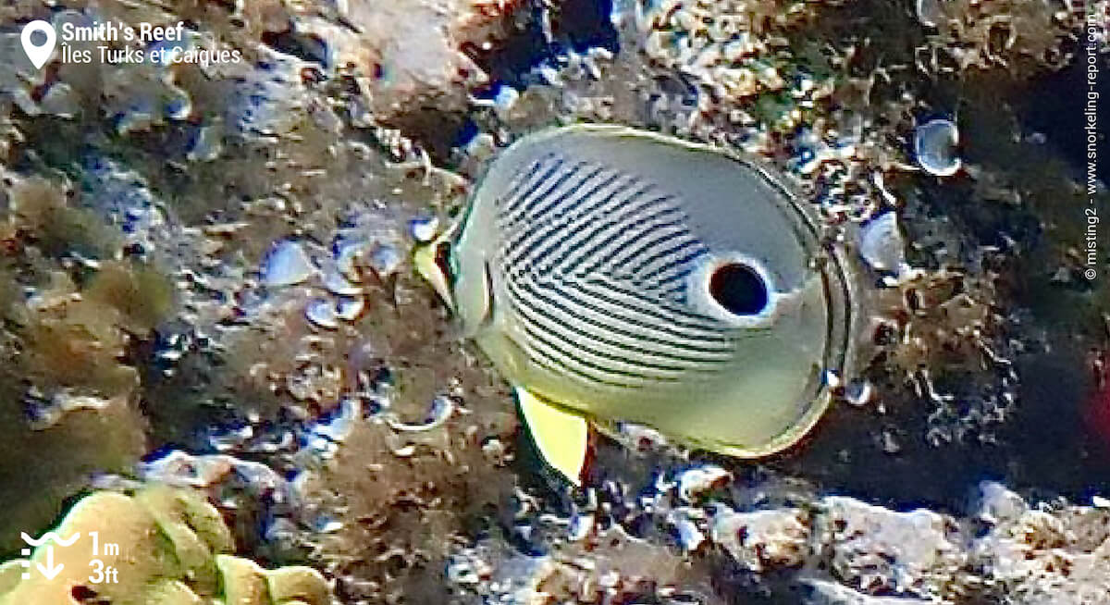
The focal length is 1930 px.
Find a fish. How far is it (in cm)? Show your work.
Pixel: (647, 290)
Opposite edges: (444, 231), (850, 357)
Size in pixels = sqrt((850 - 444)**2 + (357 - 231)**2) = 425 px
Real size ~ 10.0 cm
Depth = focal length * real size / size in pixels = 1930 * 10.0 / 425 = 45.4 cm
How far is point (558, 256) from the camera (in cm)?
45.3
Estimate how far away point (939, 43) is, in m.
0.57
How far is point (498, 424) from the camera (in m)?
0.56
